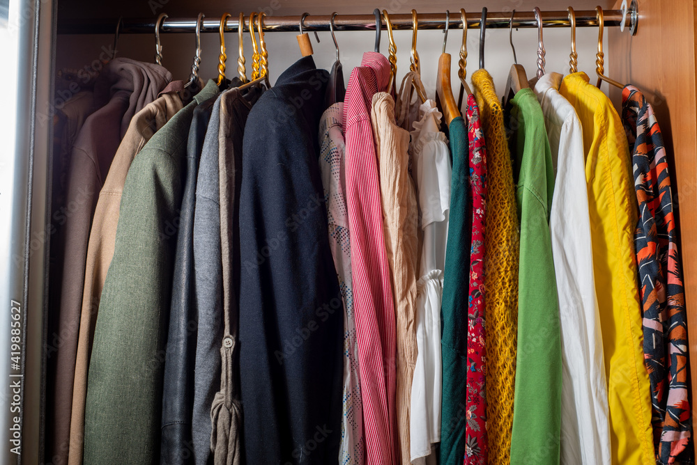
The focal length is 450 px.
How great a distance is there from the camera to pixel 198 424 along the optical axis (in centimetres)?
71

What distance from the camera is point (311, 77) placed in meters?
0.87

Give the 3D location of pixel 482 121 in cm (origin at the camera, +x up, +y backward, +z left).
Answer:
(21, -84, -25)

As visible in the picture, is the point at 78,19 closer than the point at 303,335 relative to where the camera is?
No

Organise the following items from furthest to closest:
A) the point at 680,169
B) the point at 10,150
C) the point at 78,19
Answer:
the point at 78,19 > the point at 680,169 > the point at 10,150

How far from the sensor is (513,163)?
896 millimetres

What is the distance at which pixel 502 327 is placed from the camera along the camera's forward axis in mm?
732

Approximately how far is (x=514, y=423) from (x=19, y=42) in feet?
3.07

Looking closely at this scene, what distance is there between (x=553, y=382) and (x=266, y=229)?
1.68 feet

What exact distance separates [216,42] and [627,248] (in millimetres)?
1115

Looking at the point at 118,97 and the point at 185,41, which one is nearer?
the point at 118,97

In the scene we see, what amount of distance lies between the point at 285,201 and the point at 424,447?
448 millimetres

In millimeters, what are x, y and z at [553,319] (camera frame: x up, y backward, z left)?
(-137, -714, -322)

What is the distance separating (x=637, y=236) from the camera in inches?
30.0

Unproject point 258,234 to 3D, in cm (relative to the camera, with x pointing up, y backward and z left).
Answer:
(0, -74, 15)

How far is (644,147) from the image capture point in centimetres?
79

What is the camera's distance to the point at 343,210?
792 millimetres

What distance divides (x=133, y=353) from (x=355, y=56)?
0.93 m

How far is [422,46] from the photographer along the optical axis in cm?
123

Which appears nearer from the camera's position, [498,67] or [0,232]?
[0,232]

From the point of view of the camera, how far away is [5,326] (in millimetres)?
635

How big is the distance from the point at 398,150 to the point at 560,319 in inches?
15.0

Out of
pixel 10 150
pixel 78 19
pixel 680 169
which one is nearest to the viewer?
pixel 10 150
